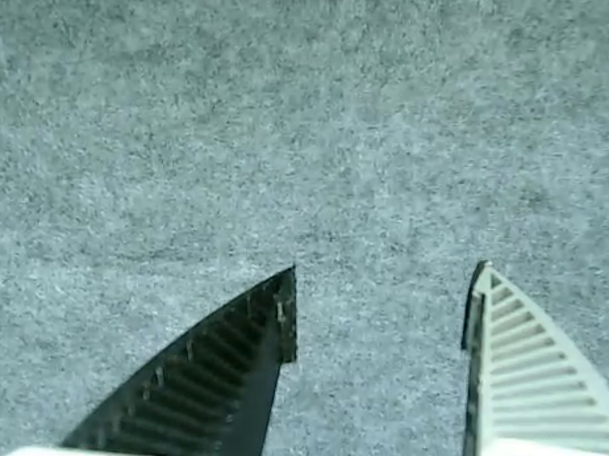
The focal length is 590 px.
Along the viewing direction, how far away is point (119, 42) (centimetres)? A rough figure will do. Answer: Approx. 22 centimetres.
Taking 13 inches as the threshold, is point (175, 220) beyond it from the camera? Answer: No.
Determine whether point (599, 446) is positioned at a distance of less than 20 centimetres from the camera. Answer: Yes.
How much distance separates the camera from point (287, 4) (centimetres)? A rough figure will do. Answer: Approx. 21 centimetres.
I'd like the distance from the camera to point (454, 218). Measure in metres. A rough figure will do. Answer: Approx. 0.22 metres.
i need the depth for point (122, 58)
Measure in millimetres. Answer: Approx. 217 millimetres.
